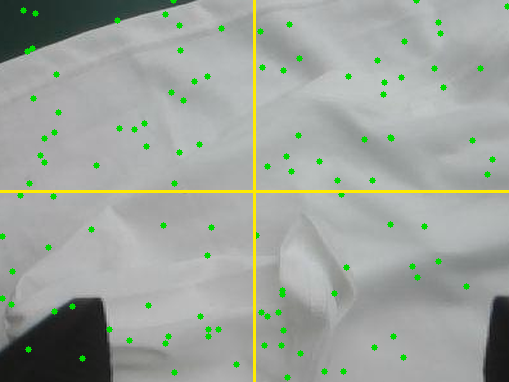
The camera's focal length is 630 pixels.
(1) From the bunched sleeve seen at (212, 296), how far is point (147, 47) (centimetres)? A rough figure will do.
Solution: 15cm
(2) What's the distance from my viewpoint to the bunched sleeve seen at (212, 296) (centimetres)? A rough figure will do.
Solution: 33cm
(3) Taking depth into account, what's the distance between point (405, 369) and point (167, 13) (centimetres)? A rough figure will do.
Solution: 24cm
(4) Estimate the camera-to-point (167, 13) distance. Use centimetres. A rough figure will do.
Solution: 37cm
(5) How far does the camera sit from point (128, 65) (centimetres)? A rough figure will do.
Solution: 36cm
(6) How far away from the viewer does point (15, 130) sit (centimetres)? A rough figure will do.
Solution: 35cm
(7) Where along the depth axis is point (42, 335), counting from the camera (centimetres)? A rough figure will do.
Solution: 10cm
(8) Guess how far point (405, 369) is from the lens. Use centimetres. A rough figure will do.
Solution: 32cm
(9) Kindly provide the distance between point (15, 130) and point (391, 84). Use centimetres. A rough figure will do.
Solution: 21cm
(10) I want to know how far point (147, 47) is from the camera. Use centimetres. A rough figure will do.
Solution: 37cm
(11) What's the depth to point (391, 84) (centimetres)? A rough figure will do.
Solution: 36cm
